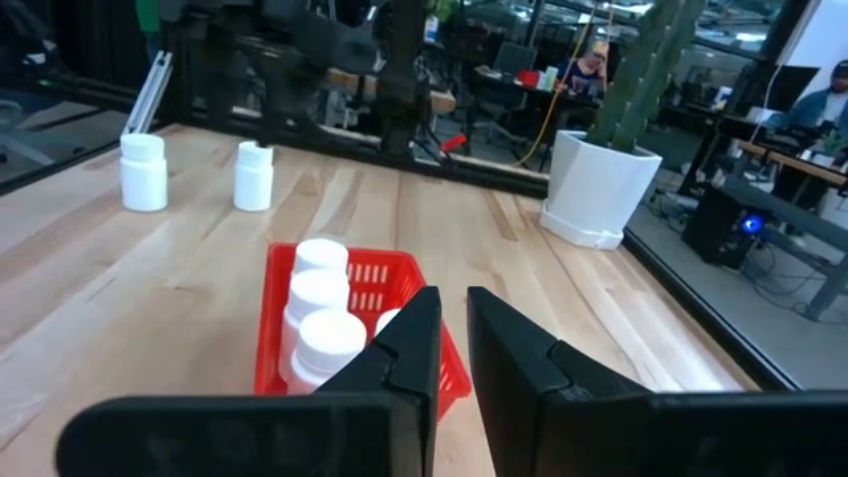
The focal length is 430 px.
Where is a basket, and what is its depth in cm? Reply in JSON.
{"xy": [387, 280], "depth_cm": 35.9}
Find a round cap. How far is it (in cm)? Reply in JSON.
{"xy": [331, 337], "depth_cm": 22.7}
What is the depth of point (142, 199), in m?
0.43
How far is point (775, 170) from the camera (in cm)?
295.0
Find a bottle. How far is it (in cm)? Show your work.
Location: (142, 146)
Opposite edges: (143, 134), (143, 211)
Size in the image = 211 − 134 = 77 px
Physical size ≈ 7.7 cm
Distance from the camera = focal length × physical size ÷ size in the image = 430 × 7.7 ÷ 77 = 43.0 cm
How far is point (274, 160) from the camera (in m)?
0.66
